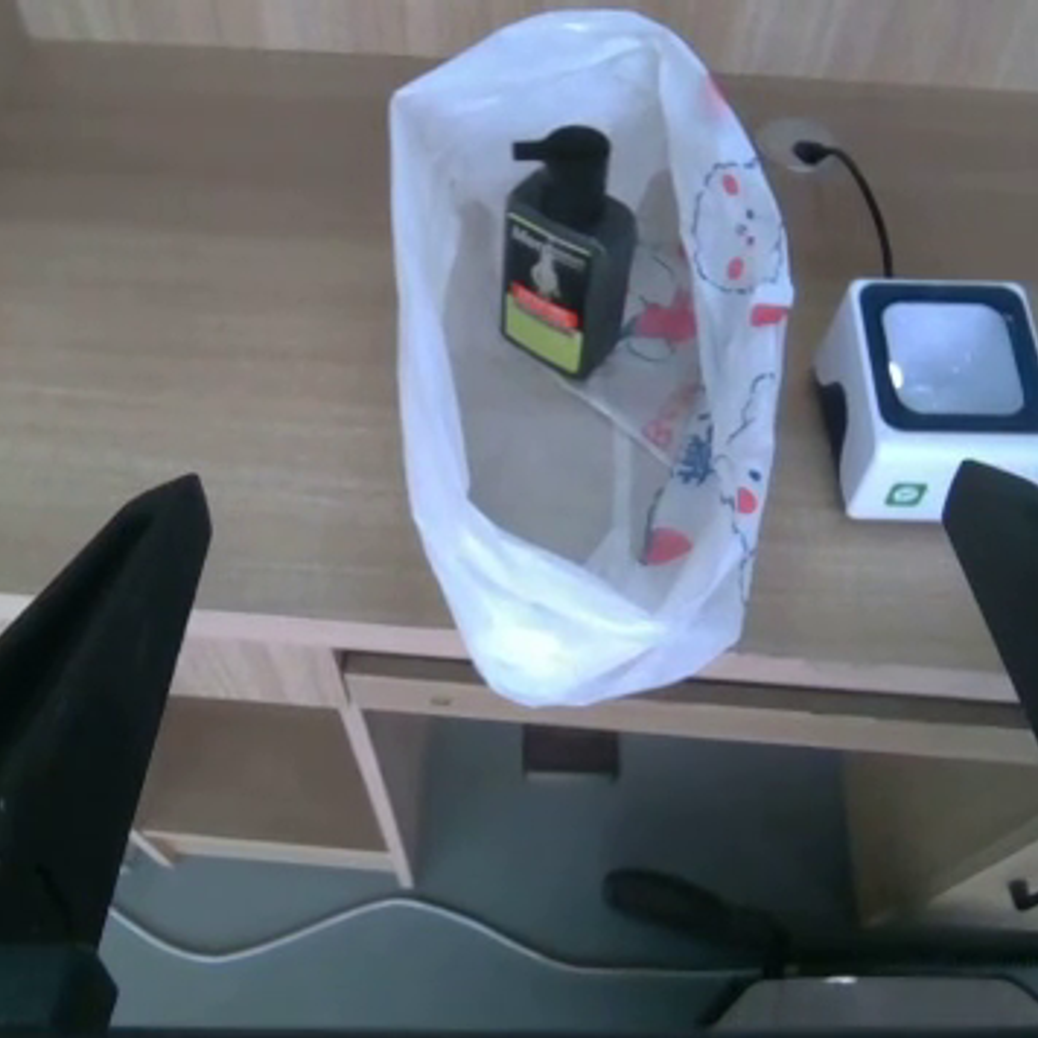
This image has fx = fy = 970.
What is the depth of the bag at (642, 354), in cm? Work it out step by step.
Physical size ~ 17.1 cm
Edge pixels: (401, 366), (780, 348)
Size in pixels = sqrt((780 - 401)**2 + (366 - 348)**2) = 379 px
Distance from the camera = focal length * physical size / size in pixels = 970 * 17.1 / 379 = 43.8 cm
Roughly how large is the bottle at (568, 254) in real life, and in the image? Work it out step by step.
Physical size ~ 12.7 cm
Edge pixels: (565, 374), (573, 126)
Size in pixels = sqrt((573 - 565)**2 + (374 - 126)**2) = 248 px
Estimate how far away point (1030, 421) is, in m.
0.441
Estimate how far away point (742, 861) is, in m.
1.039
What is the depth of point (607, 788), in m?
1.080
